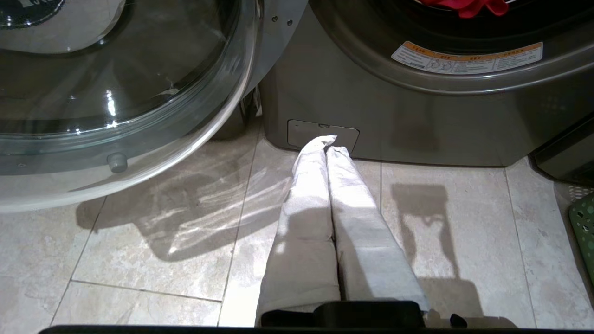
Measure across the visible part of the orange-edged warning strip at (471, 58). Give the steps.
Real span ≈ 24.5 cm
Endpoints: (391, 58), (541, 58)
Apparent span = 541 − 391 = 150 px
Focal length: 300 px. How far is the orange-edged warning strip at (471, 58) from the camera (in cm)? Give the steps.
Distance from the camera = focal length × real span / apparent span = 300 × 24.5 / 150 = 49.0 cm
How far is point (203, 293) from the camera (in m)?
0.64
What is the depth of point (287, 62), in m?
0.52
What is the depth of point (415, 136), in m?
0.67
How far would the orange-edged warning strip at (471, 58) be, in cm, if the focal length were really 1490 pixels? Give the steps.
Distance from the camera = focal length × real span / apparent span = 1490 × 24.5 / 150 = 243.4 cm
